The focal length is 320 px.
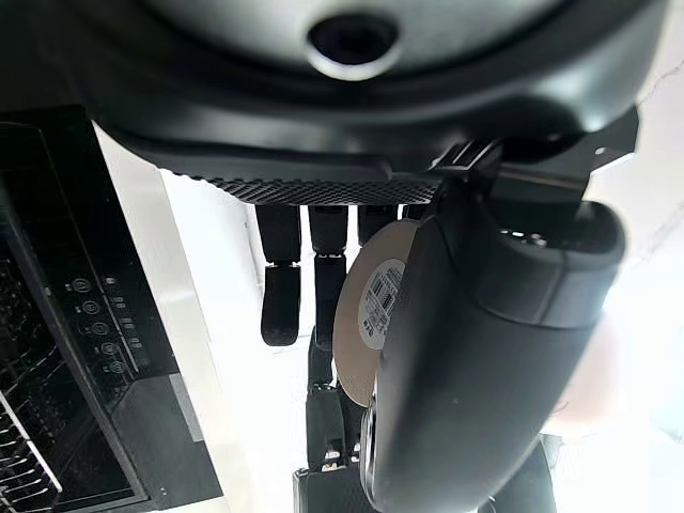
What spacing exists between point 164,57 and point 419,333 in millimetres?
62

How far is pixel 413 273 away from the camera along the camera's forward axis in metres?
0.070

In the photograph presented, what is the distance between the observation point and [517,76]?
0.047 meters

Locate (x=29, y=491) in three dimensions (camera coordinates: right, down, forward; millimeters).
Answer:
(-411, 275, 392)

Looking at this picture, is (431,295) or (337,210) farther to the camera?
(337,210)

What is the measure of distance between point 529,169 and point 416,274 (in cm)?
2.8

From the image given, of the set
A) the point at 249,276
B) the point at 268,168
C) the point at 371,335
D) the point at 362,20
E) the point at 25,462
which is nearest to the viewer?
the point at 362,20

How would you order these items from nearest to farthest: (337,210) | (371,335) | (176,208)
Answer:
(371,335), (337,210), (176,208)

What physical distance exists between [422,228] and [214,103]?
0.043 m

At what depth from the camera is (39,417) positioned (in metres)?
0.383

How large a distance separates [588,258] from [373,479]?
0.232 ft

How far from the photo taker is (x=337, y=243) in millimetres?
156

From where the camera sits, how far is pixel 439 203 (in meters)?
0.064

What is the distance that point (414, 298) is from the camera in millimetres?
69

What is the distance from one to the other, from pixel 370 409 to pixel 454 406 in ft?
0.109

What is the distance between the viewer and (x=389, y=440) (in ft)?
0.247

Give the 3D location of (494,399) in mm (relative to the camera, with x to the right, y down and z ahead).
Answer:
(27, 25, 64)

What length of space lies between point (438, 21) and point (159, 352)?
1.430ft

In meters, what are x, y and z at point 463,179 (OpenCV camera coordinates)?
(0.020, -0.017, 0.061)

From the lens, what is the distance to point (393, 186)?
85mm

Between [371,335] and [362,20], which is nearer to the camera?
[362,20]

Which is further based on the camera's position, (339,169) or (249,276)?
(249,276)

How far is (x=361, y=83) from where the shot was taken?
49 millimetres
